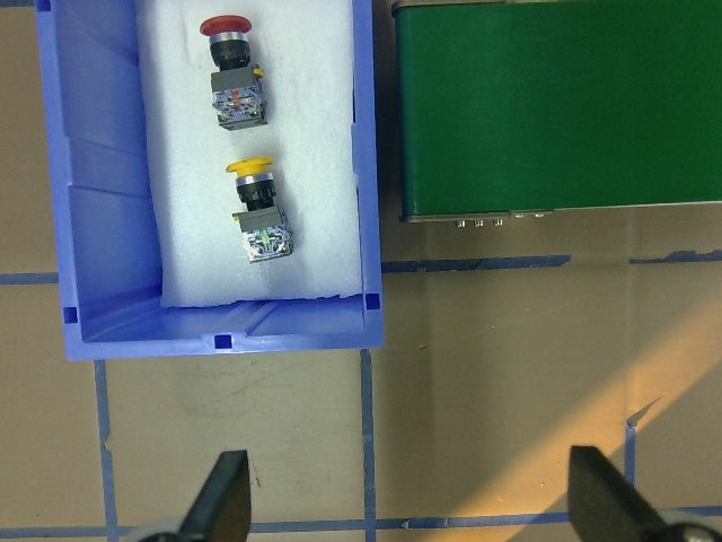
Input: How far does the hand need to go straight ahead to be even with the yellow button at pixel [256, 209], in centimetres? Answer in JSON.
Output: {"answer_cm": 26}
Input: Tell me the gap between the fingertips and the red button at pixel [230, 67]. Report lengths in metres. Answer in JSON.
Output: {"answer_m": 0.34}
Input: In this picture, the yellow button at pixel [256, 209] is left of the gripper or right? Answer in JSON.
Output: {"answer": "left"}
